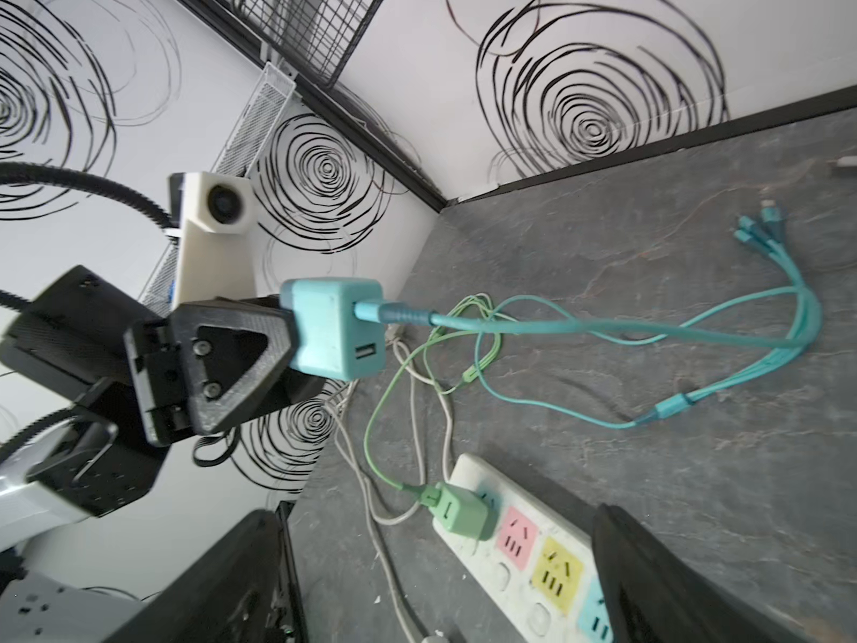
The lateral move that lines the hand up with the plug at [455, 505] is 0.019 m to the right.
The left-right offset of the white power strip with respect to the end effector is 0.078 m to the right.
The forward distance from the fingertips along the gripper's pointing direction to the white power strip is 0.102 m.
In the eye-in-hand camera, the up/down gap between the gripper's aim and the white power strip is 0.195 m down.
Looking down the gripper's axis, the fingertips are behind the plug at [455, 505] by 0.139 m.
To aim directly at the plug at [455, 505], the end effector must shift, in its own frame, down.
